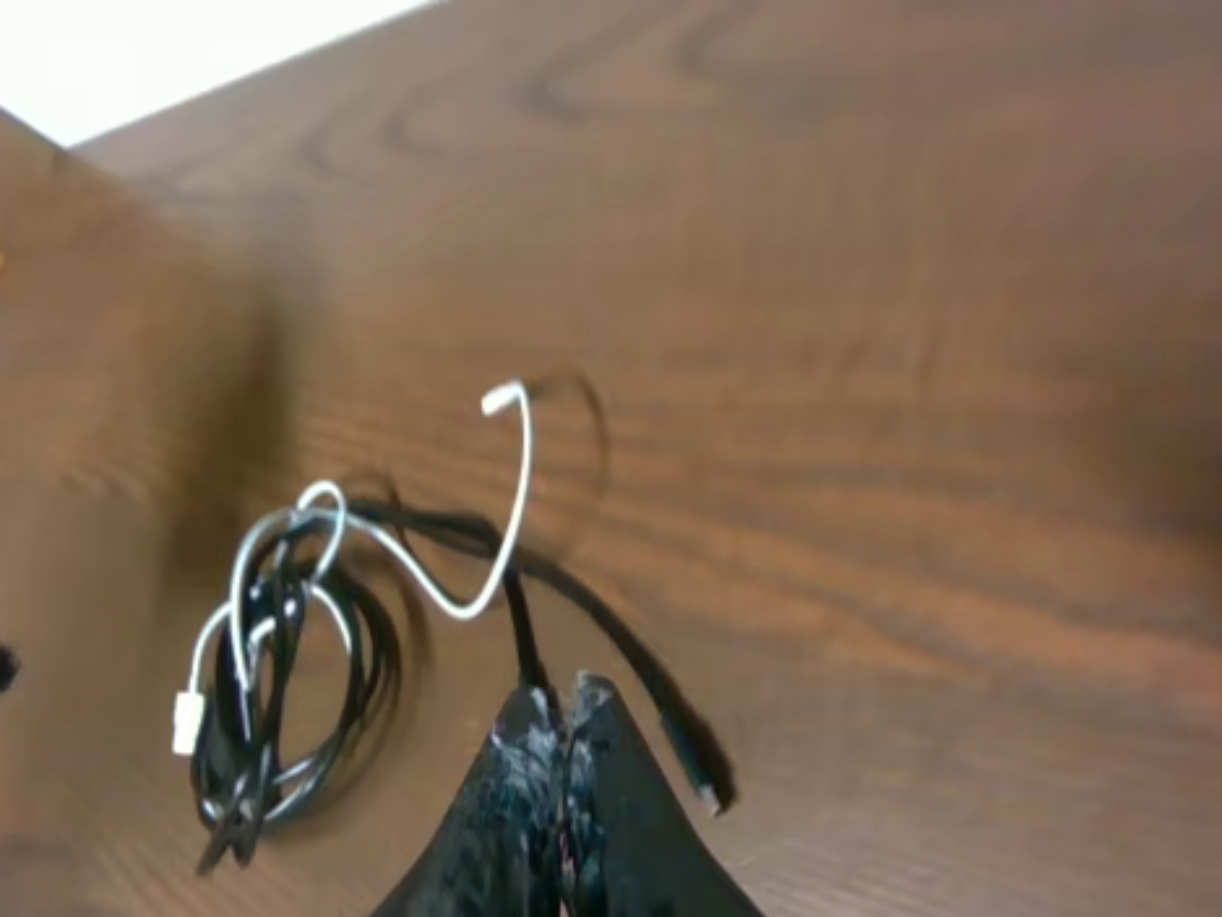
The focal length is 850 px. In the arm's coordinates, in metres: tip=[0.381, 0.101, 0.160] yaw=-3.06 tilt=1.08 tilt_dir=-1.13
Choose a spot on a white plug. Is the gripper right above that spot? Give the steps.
White plug: at (191, 702)
Spot straight below the gripper: (905, 885)
Gap right in the picture ≈ -0.297 m
Gap up in the picture ≈ 0.087 m
Picture right, in the arm's axes = (cos(yaw), sin(yaw)) = (cos(-3.06), sin(-3.06)) = (-0.997, -0.082)
Picture up, in the arm's axes = (-sin(yaw), cos(yaw)) = (0.082, -0.997)
Move = gap right × picture right + gap up × picture up = -0.297 × (-0.997, -0.082) + 0.087 × (0.082, -0.997) = (0.303, -0.062) m
New position = tip + move = (0.381, 0.101) + (0.303, -0.062) = (0.684, 0.039) m
Distance to move = √(0.303² + (-0.062)²) = 0.309 m
Lined up (within 0.02 m)? 0.309 ≥ 0.02, so no
